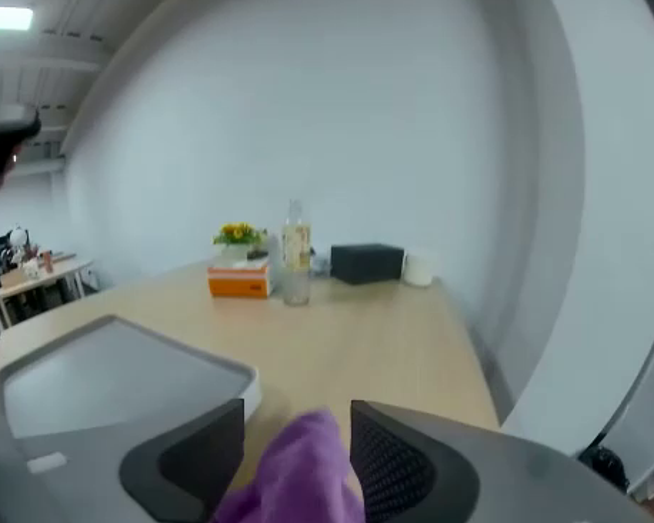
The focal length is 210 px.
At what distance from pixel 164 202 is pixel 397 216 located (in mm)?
1411

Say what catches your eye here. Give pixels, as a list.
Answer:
- tray (96, 363)

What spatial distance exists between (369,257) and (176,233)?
1.250 metres

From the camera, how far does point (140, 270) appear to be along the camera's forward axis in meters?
1.463

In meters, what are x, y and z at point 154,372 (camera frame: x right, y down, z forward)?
(-0.217, 0.135, 0.196)

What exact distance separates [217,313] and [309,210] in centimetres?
60.6

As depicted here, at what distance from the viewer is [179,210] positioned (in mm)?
1158

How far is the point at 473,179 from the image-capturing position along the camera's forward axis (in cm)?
68.2

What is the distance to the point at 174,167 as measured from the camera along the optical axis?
111.4 centimetres

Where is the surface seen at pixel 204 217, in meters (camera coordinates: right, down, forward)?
(-0.673, -0.263, 1.090)

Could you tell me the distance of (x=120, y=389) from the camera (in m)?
0.155

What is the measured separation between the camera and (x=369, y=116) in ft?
2.474

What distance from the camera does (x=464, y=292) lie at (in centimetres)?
74.6

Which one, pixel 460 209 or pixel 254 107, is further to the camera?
pixel 254 107

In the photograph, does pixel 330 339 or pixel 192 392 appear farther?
pixel 330 339

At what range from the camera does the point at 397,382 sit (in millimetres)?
236

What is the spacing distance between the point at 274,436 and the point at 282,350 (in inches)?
5.64

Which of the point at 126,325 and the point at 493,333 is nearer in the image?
the point at 126,325
